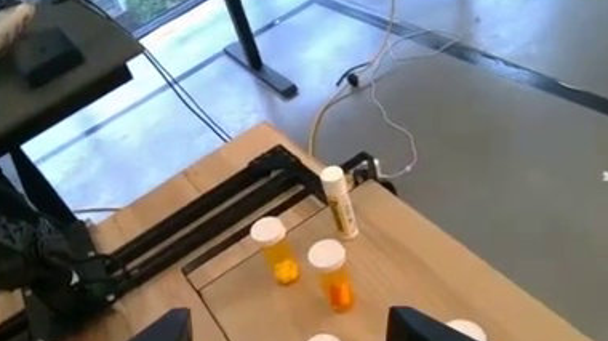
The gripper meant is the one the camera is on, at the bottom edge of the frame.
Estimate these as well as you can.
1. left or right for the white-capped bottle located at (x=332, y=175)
right
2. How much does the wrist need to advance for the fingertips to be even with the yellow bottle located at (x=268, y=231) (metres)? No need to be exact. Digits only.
0.29
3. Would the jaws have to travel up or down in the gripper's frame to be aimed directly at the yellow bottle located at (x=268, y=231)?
down
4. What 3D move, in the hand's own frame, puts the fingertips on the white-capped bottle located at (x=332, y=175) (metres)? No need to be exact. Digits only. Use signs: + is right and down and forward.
(0.06, 0.04, 0.31)
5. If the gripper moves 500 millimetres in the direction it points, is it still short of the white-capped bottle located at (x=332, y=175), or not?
no
